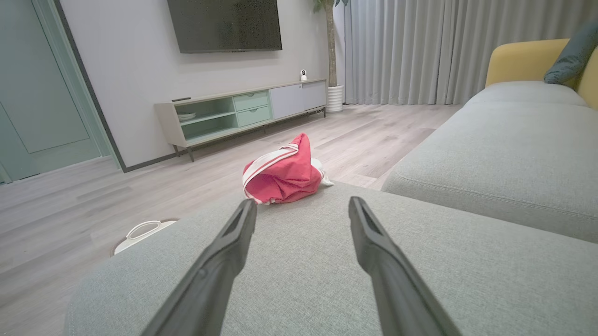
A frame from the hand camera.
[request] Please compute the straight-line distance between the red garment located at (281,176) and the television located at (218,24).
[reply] approximately 2.43 metres
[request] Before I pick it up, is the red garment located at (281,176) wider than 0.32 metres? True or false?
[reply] false
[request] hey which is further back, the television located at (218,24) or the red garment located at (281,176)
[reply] the television
